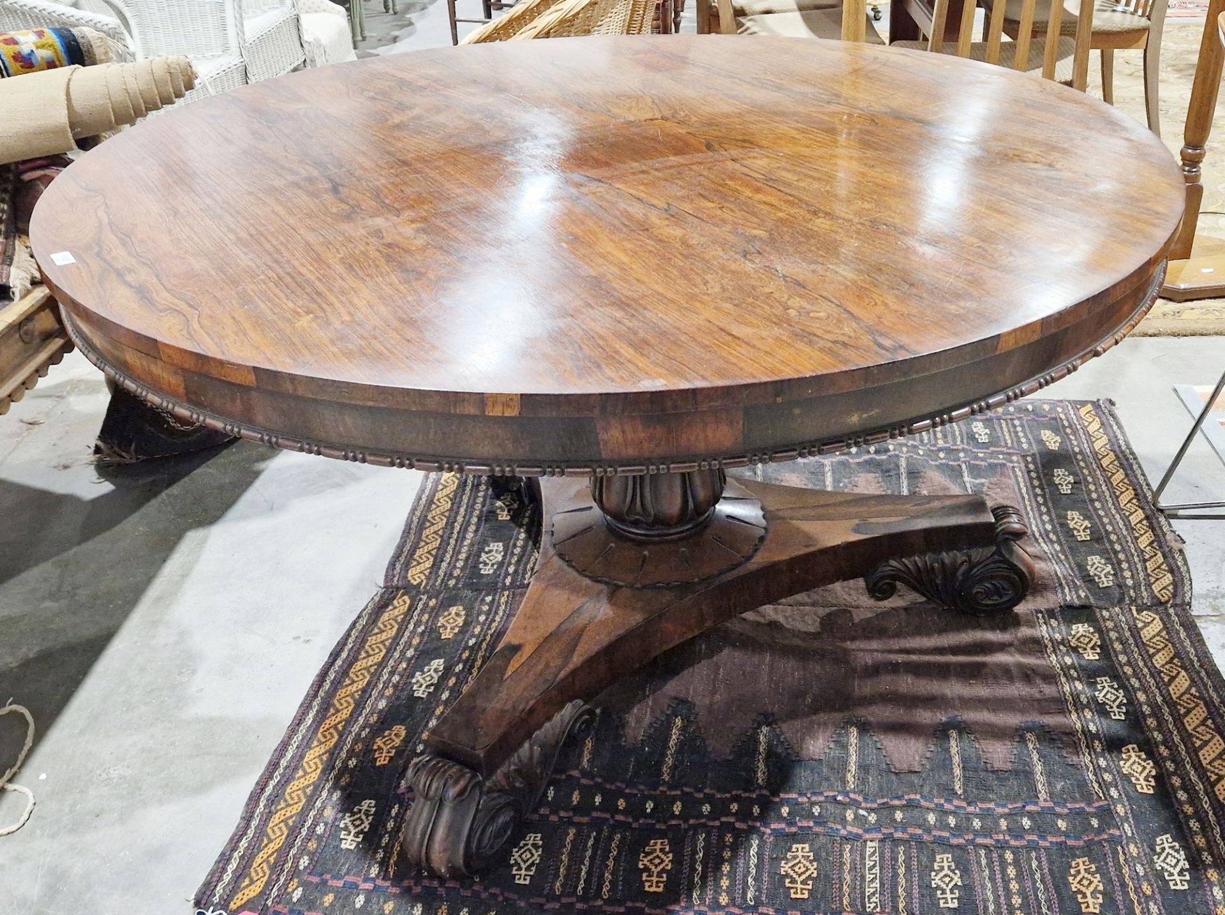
Depth-wise, which is further back, the chair leg @ (1151,83) or the spot at pixel (1065,757)? chair leg @ (1151,83)
Is the spot at pixel (1169,320) located more distant from the camera compared to the spot at pixel (686,780)? yes
Give the 3D distance separating the spot at pixel (943,773) and the chair leg @ (1151,83). Give it in m. 2.00
So how far is the spot at pixel (686,780) from the spot at pixel (1065,757)? Give it in m. 0.53
